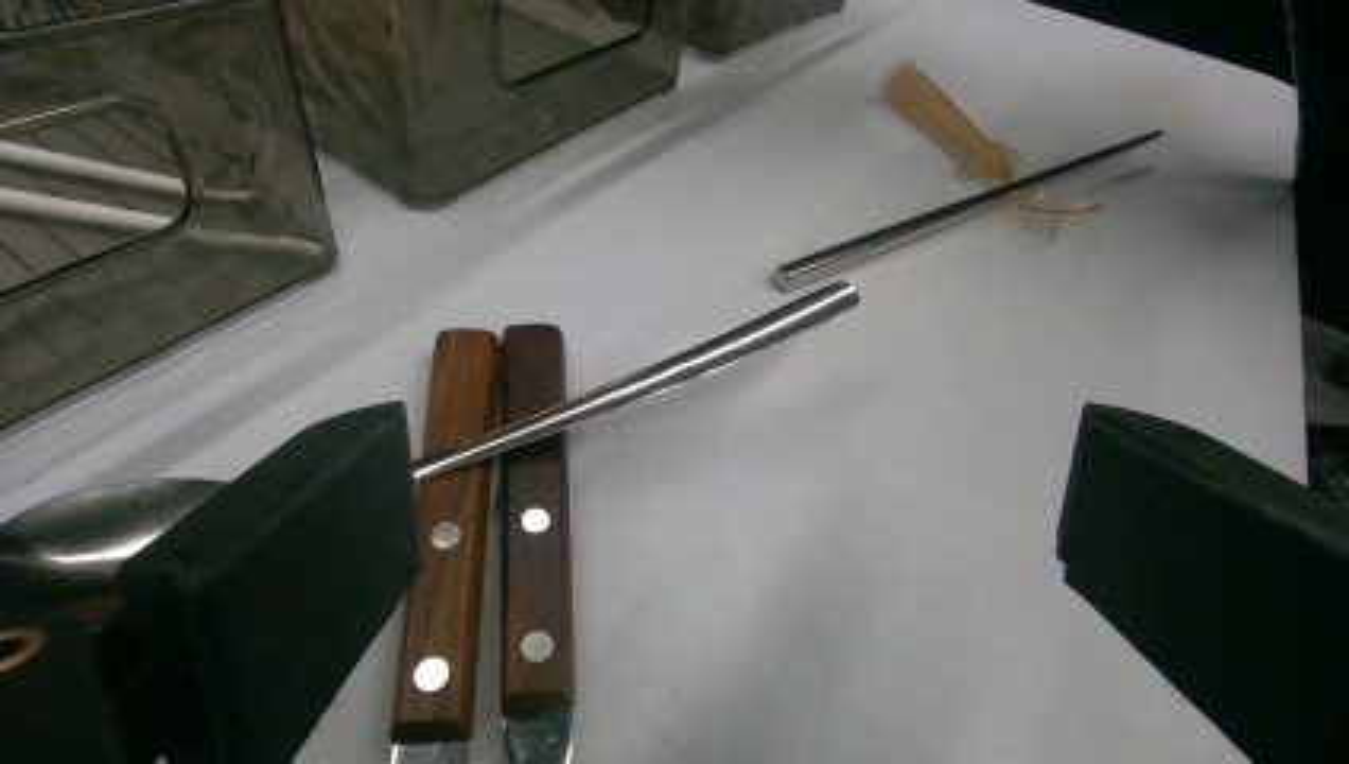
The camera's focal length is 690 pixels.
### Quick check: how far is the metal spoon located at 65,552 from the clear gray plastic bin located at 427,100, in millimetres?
About 143 mm apart.

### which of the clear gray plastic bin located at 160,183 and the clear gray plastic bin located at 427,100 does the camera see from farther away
My answer is the clear gray plastic bin located at 427,100.

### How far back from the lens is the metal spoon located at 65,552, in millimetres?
Looks like 120 mm.

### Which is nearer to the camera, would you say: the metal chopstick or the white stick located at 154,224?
I'd say the white stick.

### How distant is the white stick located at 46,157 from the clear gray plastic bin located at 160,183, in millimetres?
Roughly 20 mm.

